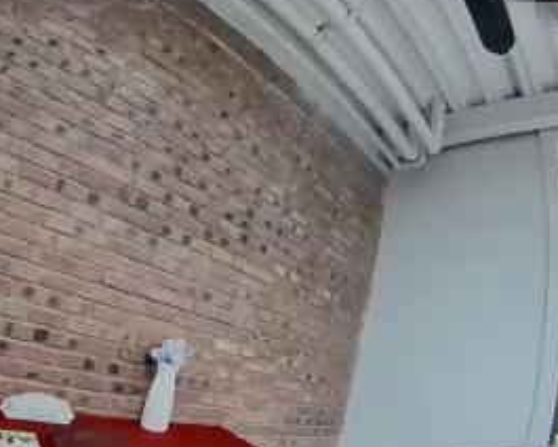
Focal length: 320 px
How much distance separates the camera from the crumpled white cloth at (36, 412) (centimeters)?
Maybe 61.0 centimeters.
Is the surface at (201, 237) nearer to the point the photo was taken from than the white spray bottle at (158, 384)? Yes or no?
No
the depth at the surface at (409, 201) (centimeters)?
Roughly 218.1 centimeters from the viewpoint.
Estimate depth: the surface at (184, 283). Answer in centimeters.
116.5 centimeters or so.
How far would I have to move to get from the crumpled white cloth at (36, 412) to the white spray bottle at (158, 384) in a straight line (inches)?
15.7 inches
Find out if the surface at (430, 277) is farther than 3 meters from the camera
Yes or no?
No
